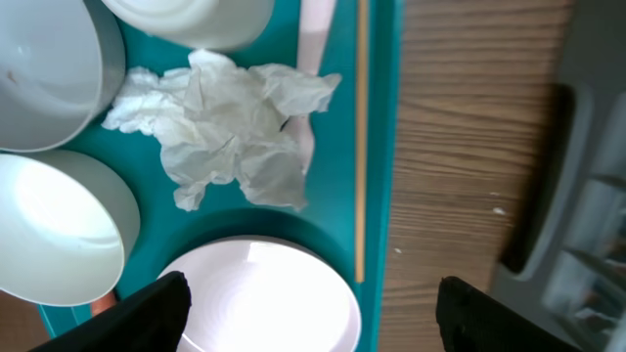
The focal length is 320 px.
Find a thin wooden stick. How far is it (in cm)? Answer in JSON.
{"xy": [364, 99], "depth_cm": 21.6}
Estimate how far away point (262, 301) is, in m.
0.29
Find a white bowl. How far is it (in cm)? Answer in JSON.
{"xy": [68, 204], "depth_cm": 25.0}
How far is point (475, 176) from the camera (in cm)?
24.8
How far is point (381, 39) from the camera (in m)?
0.20
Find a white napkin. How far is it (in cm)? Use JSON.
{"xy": [213, 109], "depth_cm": 18.7}
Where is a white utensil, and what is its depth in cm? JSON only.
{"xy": [307, 40], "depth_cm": 20.0}
